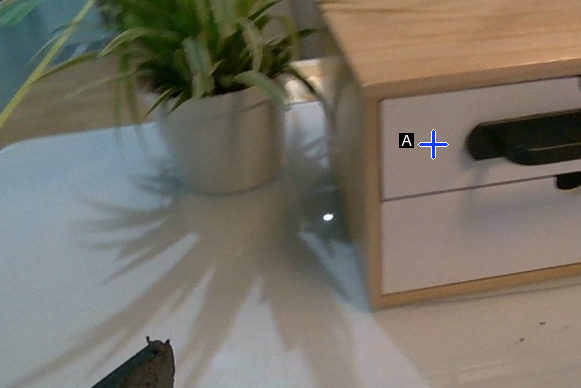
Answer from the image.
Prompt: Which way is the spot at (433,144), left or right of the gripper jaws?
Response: Right.

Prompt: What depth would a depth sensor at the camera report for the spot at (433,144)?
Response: Approx. 38.0 centimetres.

